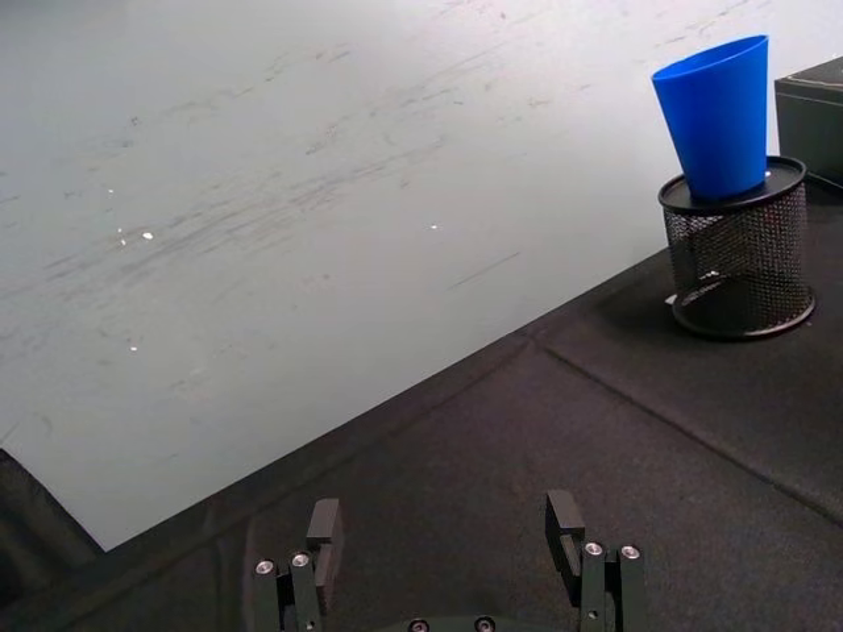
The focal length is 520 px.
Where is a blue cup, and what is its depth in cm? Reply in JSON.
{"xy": [713, 92], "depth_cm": 29.3}
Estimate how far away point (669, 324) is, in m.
0.389
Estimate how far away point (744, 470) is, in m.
0.262
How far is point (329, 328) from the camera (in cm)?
69.0
